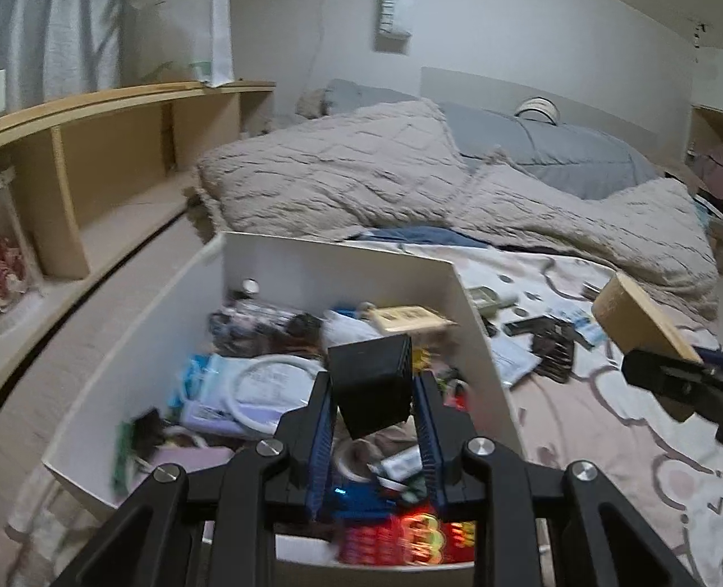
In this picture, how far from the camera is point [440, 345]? ~316 mm
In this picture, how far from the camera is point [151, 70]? ~625 mm
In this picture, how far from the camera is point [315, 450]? ~82 mm
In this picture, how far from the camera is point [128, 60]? ~613 mm
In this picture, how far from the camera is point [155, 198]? ~750 mm
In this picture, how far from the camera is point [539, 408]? ~324 mm
